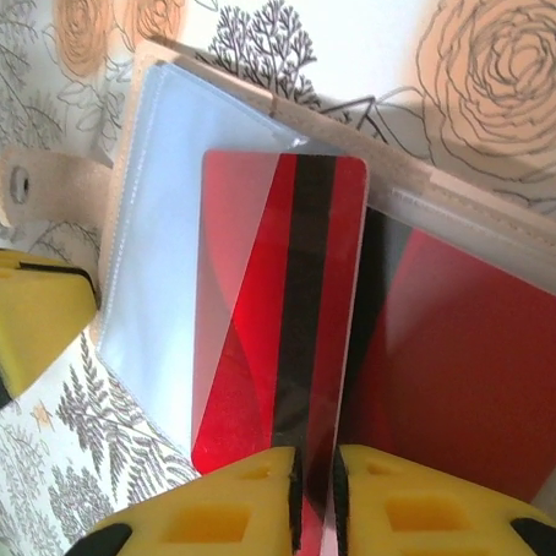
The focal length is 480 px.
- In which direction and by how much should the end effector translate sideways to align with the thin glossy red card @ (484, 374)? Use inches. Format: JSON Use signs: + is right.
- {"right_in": 1}
